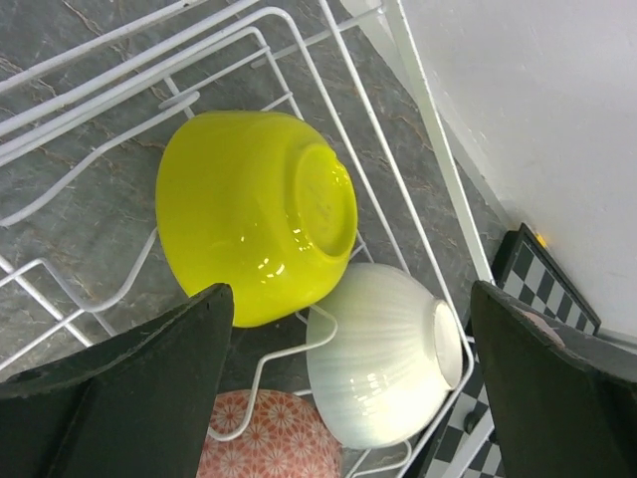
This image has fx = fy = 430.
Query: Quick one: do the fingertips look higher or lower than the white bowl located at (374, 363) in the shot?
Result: Higher
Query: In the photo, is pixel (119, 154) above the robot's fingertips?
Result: Yes
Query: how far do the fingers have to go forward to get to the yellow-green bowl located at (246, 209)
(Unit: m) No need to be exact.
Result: 0.04m
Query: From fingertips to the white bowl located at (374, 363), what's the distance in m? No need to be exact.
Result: 0.09m
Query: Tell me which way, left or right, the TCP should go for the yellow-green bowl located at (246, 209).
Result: Left
